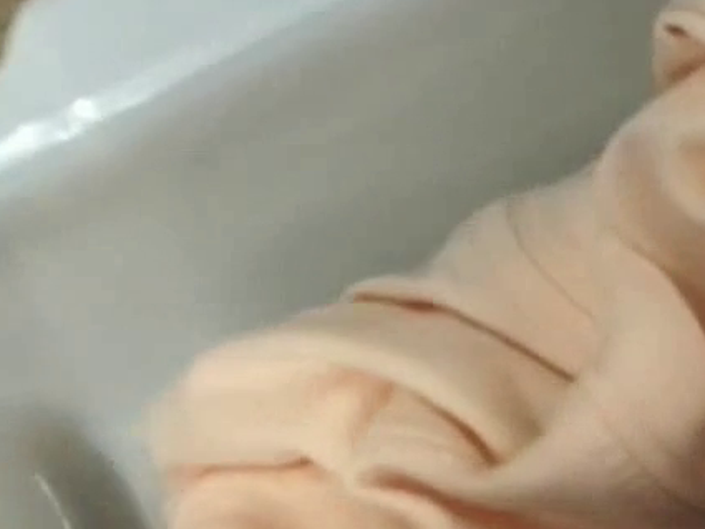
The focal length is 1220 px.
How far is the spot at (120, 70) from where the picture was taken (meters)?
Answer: 0.15 meters
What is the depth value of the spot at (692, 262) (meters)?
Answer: 0.15 meters
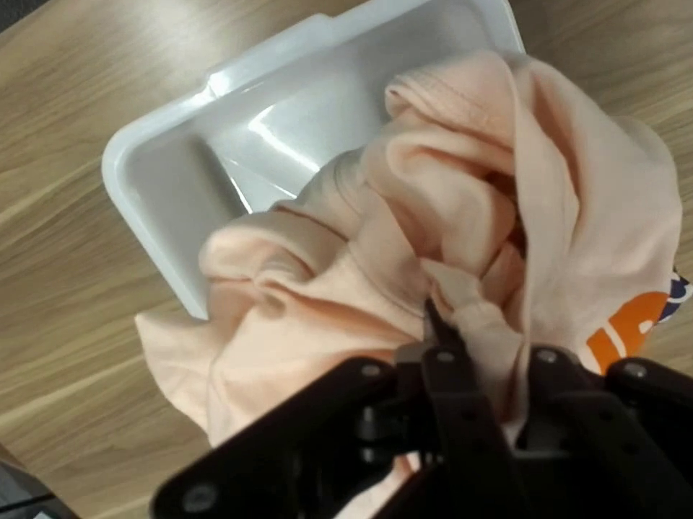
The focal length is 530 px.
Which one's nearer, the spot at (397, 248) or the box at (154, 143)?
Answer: the spot at (397, 248)
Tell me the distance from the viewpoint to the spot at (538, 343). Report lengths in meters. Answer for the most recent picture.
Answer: 0.15 meters
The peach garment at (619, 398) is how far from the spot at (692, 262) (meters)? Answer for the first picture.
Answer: 0.02 meters
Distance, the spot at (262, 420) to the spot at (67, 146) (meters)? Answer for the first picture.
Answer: 0.04 meters
